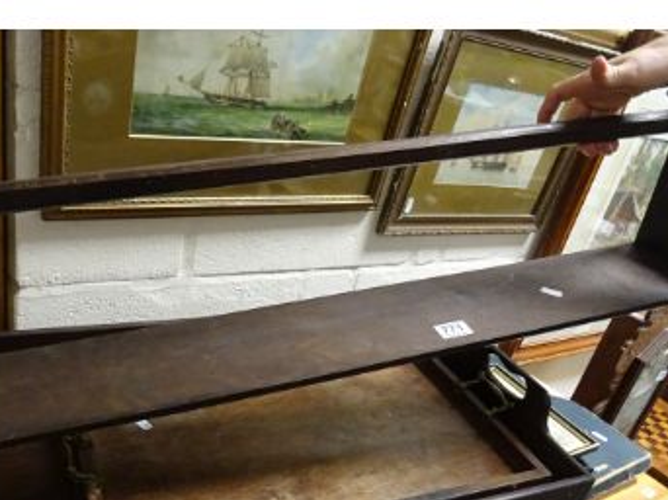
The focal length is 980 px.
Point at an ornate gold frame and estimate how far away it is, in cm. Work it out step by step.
Position in the image: (124, 149)
Edges: (41, 125), (393, 129)
Size in pixels = sqrt((393 - 41)^2 + (129 - 125)^2) = 352 px
True size ≈ 42.7 cm
Depth = focal length * true size / size in pixels = 980 * 42.7 / 352 = 118.9 cm
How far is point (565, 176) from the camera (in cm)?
168.1
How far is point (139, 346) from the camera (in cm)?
103.5
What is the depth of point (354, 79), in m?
1.28
